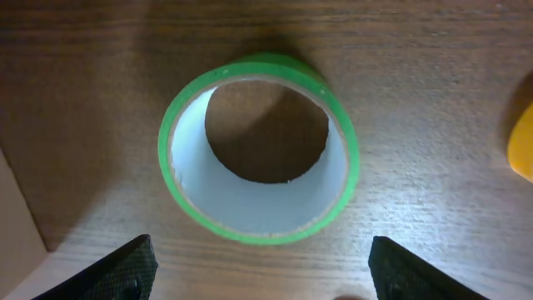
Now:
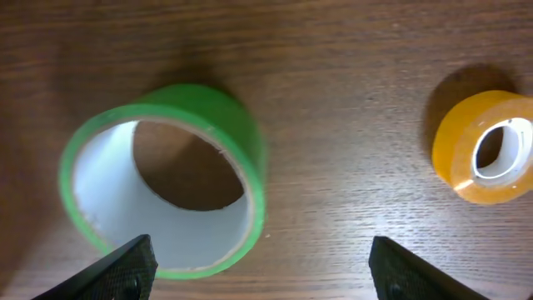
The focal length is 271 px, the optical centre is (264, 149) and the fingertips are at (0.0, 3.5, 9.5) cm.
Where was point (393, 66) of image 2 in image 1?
[487, 49]
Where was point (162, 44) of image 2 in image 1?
[255, 10]
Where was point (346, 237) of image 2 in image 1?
[403, 220]
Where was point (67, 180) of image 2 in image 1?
[166, 136]
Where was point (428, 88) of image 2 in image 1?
[519, 75]
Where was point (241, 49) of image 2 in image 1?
[334, 21]
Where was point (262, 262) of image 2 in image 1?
[317, 239]
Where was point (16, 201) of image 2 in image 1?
[83, 160]
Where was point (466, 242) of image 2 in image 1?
[525, 235]
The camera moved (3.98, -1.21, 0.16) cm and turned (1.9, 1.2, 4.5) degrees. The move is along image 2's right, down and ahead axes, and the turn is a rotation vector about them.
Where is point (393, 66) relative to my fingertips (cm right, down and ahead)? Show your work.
Same point in image 1: (487, 49)
Lens distortion: small
With the camera's turn undone = (487, 49) rotated by (-1.9, -1.2, -4.5) degrees = (467, 44)
Disparity in x = 467 − 393 = 74 px
Pixels from centre = 467 − 264 = 203 px
Depth = (focal length × move right − pixels from centre × move ahead) ÷ disparity = (271 × 3.98 − 203 × 0.16) ÷ 74 = (1078.58 − 32.48) ÷ 74 = 1046.1 ÷ 74 = 14.1 cm
Right of the camera = (x − centre x) × depth ÷ focal length = (393 − 264) × 14.1 ÷ 271 = 6.7 cm
Down from the camera = (y − centre y) × depth ÷ focal length = (66 − 149) × 14.1 ÷ 271 = -4.3 cm
From the fingertips = (right, down, depth) − fingertips = (6.7, -4.3, 14.1) − (0.0, 3.5, 9.5) = (6.7, -7.8, 4.6) cm
If I closed now, would that point be between the fingertips? no
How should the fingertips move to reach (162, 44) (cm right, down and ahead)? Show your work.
Same point in image 1: (255, 10)
Lens distortion: small
With the camera's turn undone = (255, 10) rotated by (-1.9, -1.2, -4.5) degrees = (239, 22)
Disparity in x = 239 − 162 = 77 px
Pixels from centre = 239 − 264 = -25 px
Depth = (focal length × move right − pixels from centre × move ahead) ÷ disparity = (271 × 3.98 − (-25) × 0.16) ÷ 77 = (1078.58 − (-4)) ÷ 77 = 1082.58 ÷ 77 = 14.1 cm
Right of the camera = (x − centre x) × depth ÷ focal length = (162 − 264) × 14.1 ÷ 271 = -5.3 cm
Down from the camera = (y − centre y) × depth ÷ focal length = (44 − 149) × 14.1 ÷ 271 = -5.5 cm
From the fingertips = (right, down, depth) − fingertips = (-5.3, -5.5, 14.1) − (0.0, 3.5, 9.5) = (-5.3, -9.0, 4.6) cm
If I closed now, would that point be between the fingertips? no
